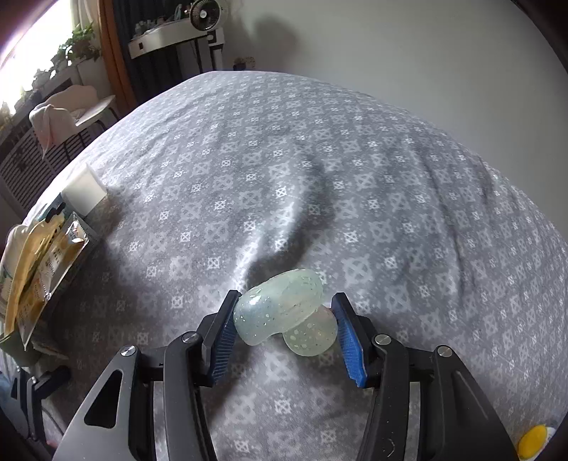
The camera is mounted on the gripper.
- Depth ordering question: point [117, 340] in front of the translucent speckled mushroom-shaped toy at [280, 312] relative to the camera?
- no
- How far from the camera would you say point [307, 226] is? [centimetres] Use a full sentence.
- Point [307, 226] sits 16.6 cm from the camera.
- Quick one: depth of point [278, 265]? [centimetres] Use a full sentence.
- From where the picture was taken, point [278, 265] is about 14.8 cm away.
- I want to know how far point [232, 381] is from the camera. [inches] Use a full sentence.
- The distance between the lens and point [232, 381] is 4.5 in.
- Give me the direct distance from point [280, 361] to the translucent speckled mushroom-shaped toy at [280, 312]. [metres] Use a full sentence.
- The straight-line distance between point [280, 361] and the translucent speckled mushroom-shaped toy at [280, 312] is 0.054 m.
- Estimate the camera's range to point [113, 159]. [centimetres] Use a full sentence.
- Along the camera's viewing axis, point [113, 159] is 23.0 cm out.
